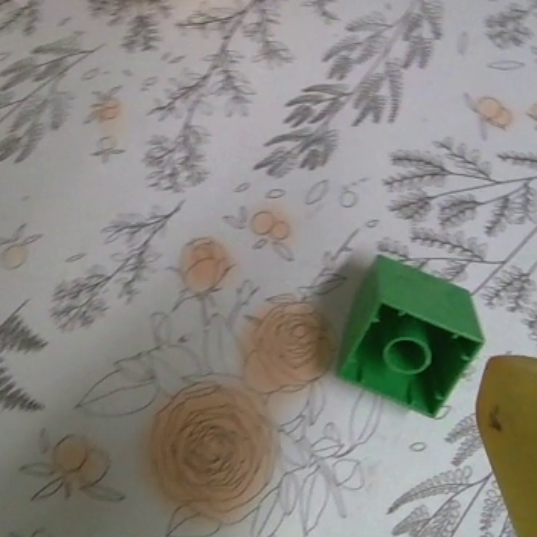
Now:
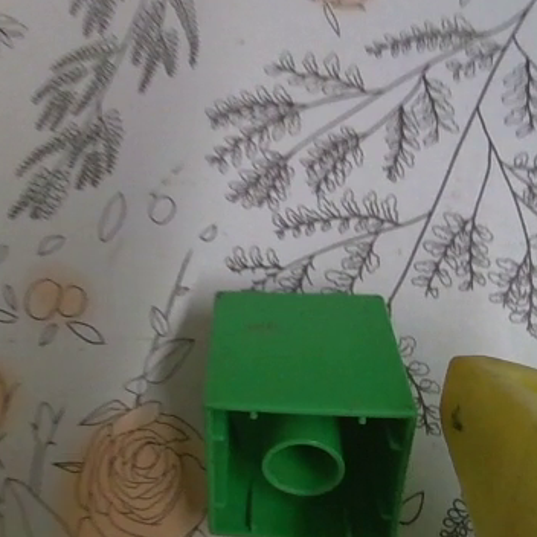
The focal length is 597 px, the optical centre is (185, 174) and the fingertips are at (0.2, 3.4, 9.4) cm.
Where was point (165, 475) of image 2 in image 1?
[308, 344]
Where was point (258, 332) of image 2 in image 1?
[402, 280]
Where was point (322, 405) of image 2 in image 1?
[437, 321]
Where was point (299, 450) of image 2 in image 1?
[406, 346]
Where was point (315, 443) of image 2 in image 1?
[420, 343]
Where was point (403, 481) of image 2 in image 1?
[458, 380]
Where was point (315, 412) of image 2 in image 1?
[432, 323]
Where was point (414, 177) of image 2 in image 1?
[502, 238]
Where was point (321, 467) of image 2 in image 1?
[411, 361]
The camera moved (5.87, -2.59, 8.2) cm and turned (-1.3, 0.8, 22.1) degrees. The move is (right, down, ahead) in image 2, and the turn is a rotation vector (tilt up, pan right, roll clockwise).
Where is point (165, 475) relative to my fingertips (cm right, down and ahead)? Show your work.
Same point in image 1: (308, 344)
Lens distortion: small
With the camera's turn undone = (308, 344) rotated by (1.3, -0.8, -22.1) degrees = (351, 273)
Parallax in y = 273 − 475 = -202 px
Pixels from centre = 273 − 174 = 99 px
Depth = (focal length × move down − pixels from centre × move ahead) ÷ parallax = (597 × (-2.59) − 99 × 8.2) ÷ (-202) = (-1546.23 − 811.8) ÷ (-202) = -2358.03 ÷ (-202) = 11.7 cm
Right of the camera = (x − centre x) × depth ÷ focal length = (165 − 185) × 11.7 ÷ 597 = -0.4 cm
Down from the camera = (y − centre y) × depth ÷ focal length = (475 − 174) × 11.7 ÷ 597 = 5.9 cm
Offset = (right, down, depth) − fingertips = (-0.4, 5.9, 11.7) − (0.2, 3.4, 9.4) = (-0.6, 2.5, 2.3) cm
Is that point where the fingertips would close? no
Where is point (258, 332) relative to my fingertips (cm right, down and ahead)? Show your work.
Same point in image 1: (402, 280)
Lens distortion: small
With the camera's turn undone = (402, 280) rotated by (1.3, -0.8, -22.1) degrees = (413, 179)
Parallax in x = 413 − 258 = 155 px
Pixels from centre = 413 − 185 = 228 px
Depth = (focal length × move right − pixels from centre × move ahead) ÷ parallax = (597 × 5.87 − 228 × 8.2) ÷ 155 = (3504.39 − 1869.6) ÷ 155 = 1634.79 ÷ 155 = 10.5 cm
Right of the camera = (x − centre x) × depth ÷ focal length = (258 − 185) × 10.5 ÷ 597 = 1.3 cm
Down from the camera = (y − centre y) × depth ÷ focal length = (332 − 174) × 10.5 ÷ 597 = 2.8 cm
Offset = (right, down, depth) − fingertips = (1.3, 2.8, 10.5) − (0.2, 3.4, 9.4) = (1.1, -0.6, 1.1) cm
Is that point where the fingertips would close? maybe
